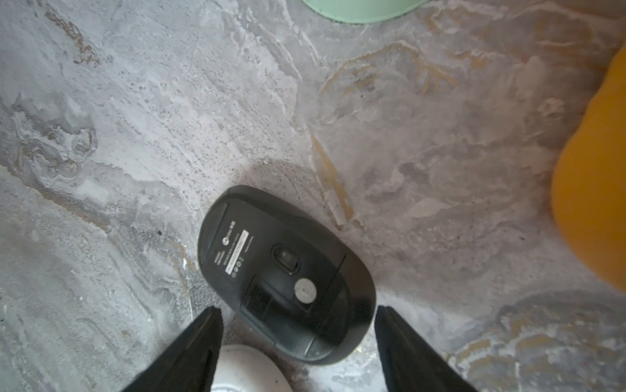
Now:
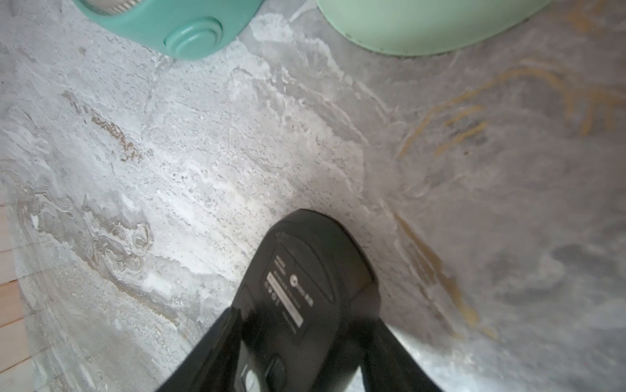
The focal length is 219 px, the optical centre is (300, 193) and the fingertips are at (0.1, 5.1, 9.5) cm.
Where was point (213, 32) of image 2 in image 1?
out of view
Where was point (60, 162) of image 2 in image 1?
out of view
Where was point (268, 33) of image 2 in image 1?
out of view
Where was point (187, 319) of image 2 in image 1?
[120, 225]
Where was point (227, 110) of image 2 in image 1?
[195, 33]
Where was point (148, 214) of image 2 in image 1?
[96, 120]
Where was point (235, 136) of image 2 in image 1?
[198, 57]
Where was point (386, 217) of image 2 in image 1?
[305, 137]
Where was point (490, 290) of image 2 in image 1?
[362, 193]
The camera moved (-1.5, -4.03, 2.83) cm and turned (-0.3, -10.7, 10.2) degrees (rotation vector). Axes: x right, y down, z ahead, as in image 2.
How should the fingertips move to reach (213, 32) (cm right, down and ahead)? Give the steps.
Same point in image 1: out of view, so can't triangulate
Depth by eye ≈ 9.9 cm
Right of the camera ≈ -3.9 cm
Down from the camera ≈ -6.8 cm
From the fingertips = (right, down, depth) - fingertips = (-3.9, -6.8, 9.9) - (0.1, 5.1, 9.5) = (-4.0, -11.9, 0.4) cm
Would closing now pinch that exact spot? no
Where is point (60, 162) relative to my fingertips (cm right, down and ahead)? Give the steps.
Same point in image 1: out of view, so can't triangulate
Depth by eye ≈ 20.4 cm
Right of the camera ≈ -22.4 cm
Down from the camera ≈ -2.7 cm
From the fingertips = (right, down, depth) - fingertips = (-22.4, -2.7, 20.4) - (0.1, 5.1, 9.5) = (-22.5, -7.8, 10.9) cm
Would closing now pinch that exact spot? no
